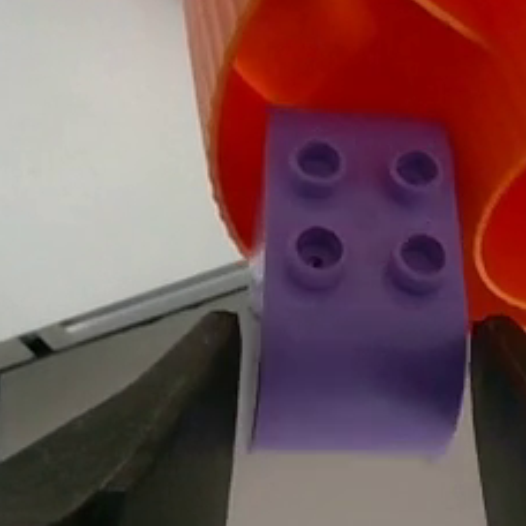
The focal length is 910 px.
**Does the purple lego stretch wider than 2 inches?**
no

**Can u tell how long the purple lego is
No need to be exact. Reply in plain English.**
I'd say 2 inches.

